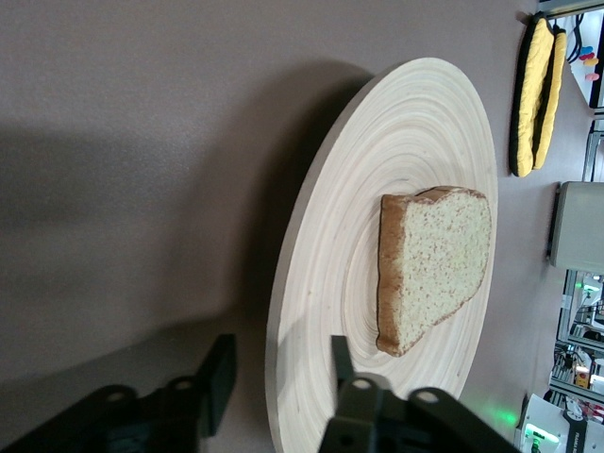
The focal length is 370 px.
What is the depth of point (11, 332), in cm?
11.6
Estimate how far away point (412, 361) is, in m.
0.313
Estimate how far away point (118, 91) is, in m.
0.131
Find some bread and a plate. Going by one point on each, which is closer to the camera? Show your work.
Bread: pixel (434, 263), depth ≈ 28.3 cm
Plate: pixel (321, 283), depth ≈ 19.8 cm
Depths: 19.8 < 28.3
Closer to the camera: plate
